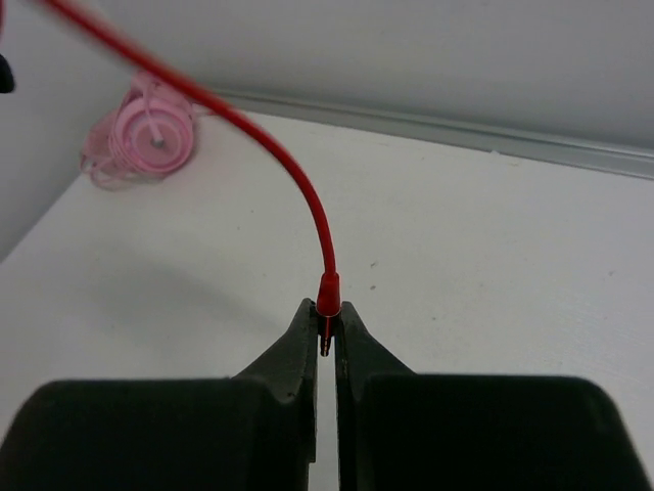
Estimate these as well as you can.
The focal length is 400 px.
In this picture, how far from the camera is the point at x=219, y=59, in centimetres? Its depth is about 68.9 centimetres.
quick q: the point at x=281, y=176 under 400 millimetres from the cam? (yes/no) No
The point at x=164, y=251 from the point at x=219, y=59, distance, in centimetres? Approximately 37.0 centimetres.
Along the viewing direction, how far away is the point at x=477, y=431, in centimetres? I'd say 3.0 centimetres.
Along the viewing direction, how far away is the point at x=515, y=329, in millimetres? The depth is 351 millimetres.
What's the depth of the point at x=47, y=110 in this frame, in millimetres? The camera is 658 millimetres from the point at x=47, y=110.
